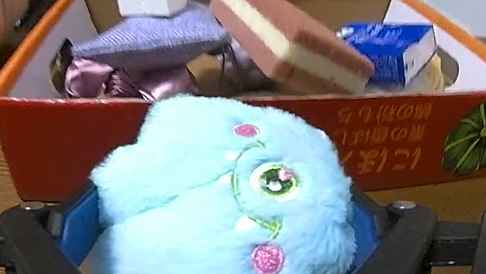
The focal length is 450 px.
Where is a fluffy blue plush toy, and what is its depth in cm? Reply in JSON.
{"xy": [222, 207], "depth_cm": 11.5}
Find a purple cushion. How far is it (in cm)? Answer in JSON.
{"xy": [151, 38], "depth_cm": 24.9}
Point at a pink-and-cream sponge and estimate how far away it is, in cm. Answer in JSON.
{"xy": [288, 41], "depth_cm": 22.7}
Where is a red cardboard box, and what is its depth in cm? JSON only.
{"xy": [389, 136], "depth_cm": 23.8}
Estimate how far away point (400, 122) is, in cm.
23.4
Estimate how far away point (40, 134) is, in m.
0.217
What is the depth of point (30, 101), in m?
0.208
